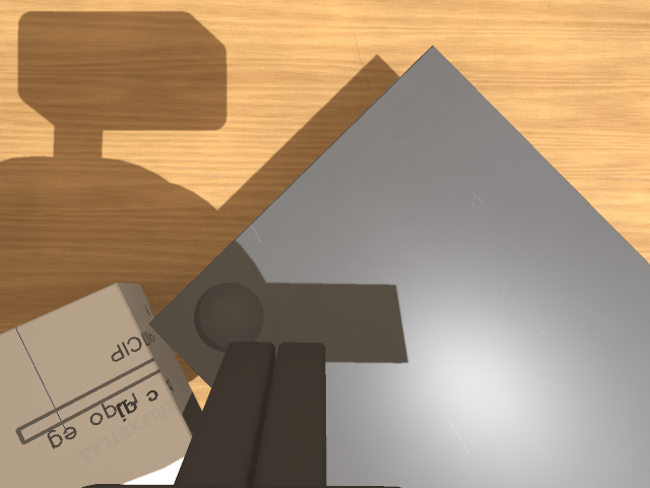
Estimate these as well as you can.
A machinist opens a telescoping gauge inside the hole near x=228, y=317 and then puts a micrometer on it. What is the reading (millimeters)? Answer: about 21 mm
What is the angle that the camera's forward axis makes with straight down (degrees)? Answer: about 1 degree
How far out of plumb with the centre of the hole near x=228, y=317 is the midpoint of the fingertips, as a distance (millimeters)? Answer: about 18 mm
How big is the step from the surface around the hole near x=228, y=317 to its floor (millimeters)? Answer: about 5 mm
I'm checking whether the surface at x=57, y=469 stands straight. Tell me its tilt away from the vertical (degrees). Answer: about 75 degrees
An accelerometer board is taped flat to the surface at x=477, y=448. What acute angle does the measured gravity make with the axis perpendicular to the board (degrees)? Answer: about 0 degrees
